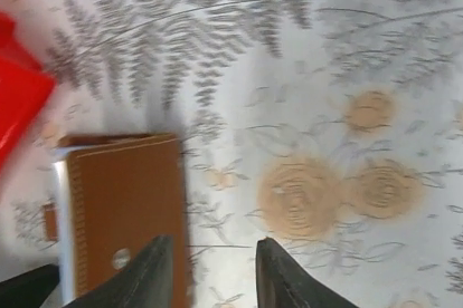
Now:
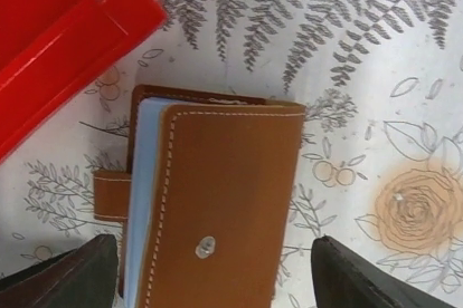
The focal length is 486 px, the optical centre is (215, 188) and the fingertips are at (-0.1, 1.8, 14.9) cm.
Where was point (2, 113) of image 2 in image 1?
out of view
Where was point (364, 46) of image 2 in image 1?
[216, 71]
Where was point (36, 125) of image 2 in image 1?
out of view
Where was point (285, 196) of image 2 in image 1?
[178, 206]
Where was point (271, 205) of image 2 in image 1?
[166, 216]
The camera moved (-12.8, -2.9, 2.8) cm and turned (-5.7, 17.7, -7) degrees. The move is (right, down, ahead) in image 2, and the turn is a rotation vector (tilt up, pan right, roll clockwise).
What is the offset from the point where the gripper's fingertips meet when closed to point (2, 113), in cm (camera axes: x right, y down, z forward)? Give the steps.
Same point in image 1: out of view, so can't triangulate
Estimated depth ~ 17.9 cm
Right of the camera = (x - centre x) * depth / focal length = (2 - 215) * 17.9 / 486 = -7.8 cm
Down from the camera = (y - centre y) * depth / focal length = (113 - 188) * 17.9 / 486 = -2.8 cm
Offset = (right, down, depth) - fingertips = (-7.8, -2.8, 17.9) - (-0.1, 1.8, 14.9) = (-7.7, -4.6, 3.0) cm
Between the fingers? no
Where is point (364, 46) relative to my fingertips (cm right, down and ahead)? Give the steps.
Same point in image 1: (216, 71)
Lens distortion: small
With the camera's turn undone = (216, 71) rotated by (5.7, -17.7, 7) degrees = (78, 3)
Disparity in x = 78 - 364 = -286 px
Pixels from centre = 78 - 215 = -137 px
Depth = (focal length * move right - pixels from centre * move ahead) / disparity = (486 * (-12.8) - (-137) * 2.8) / (-286) = (-6220.8 - (-383.6)) / (-286) = -5837.2 / (-286) = 20.4 cm
Right of the camera = (x - centre x) * depth / focal length = (364 - 215) * 20.4 / 486 = 6.3 cm
Down from the camera = (y - centre y) * depth / focal length = (46 - 188) * 20.4 / 486 = -6.0 cm
Offset = (right, down, depth) - fingertips = (6.3, -6.0, 20.4) - (-0.1, 1.8, 14.9) = (6.4, -7.8, 5.5) cm
Between the fingers? no
